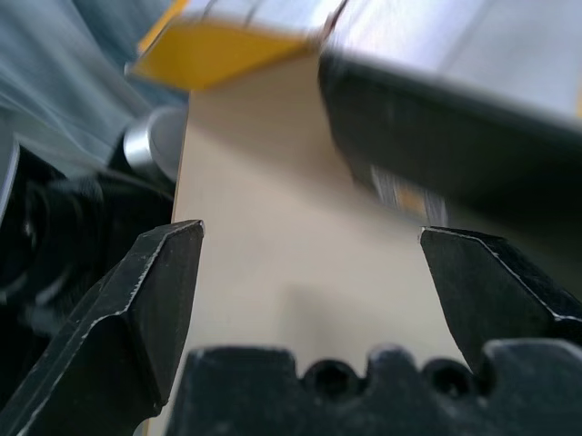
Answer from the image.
- Depth of the surface at (434, 231) from the viewer?
1) 96 mm
2) 56 mm
3) 33 mm
4) 163 mm
- 1
- I'd like the distance from the camera to the surface at (85, 301).
1) 62 mm
2) 122 mm
- 1
- Work out how far the surface at (189, 254) is from the camera's viewpoint.
1) 406 mm
2) 870 mm
3) 88 mm
4) 190 mm
- 3
- How much is the distance from the surface at (458, 312) to the surface at (189, 254)?
1) 66 mm
2) 144 mm
3) 674 mm
4) 311 mm
- 1
- please estimate depth for the surface at (551, 282)
1) 108 mm
2) 65 mm
- 2
- Give the depth of the surface at (166, 152) relative to the camera.
1) 633 mm
2) 1069 mm
3) 375 mm
- 3
- Seen from the camera, which is farther off, the surface at (140, 173) or the surface at (458, 312)?
1) the surface at (140, 173)
2) the surface at (458, 312)
- 1
